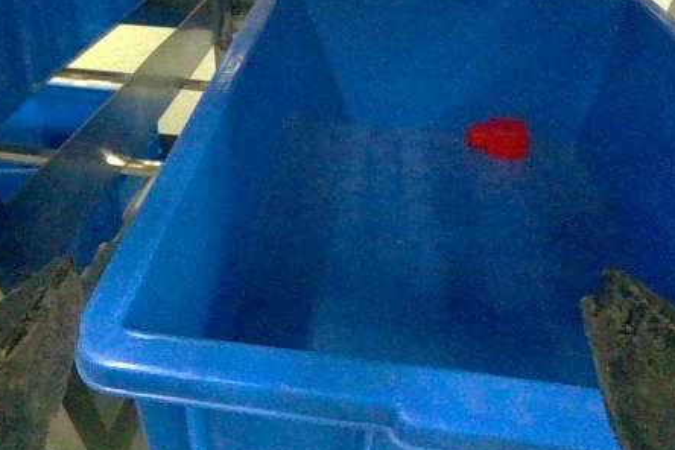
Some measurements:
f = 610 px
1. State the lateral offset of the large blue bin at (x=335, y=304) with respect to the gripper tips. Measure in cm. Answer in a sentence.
I need to move sideways to line up with the large blue bin at (x=335, y=304), and the move is 2.9 cm to the right.
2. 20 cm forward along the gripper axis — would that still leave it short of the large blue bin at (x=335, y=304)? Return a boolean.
True
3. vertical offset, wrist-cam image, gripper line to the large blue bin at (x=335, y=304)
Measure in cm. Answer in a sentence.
The gripper-frame vertical offset from the gripper line to the large blue bin at (x=335, y=304) comes out to 28.0 cm down.
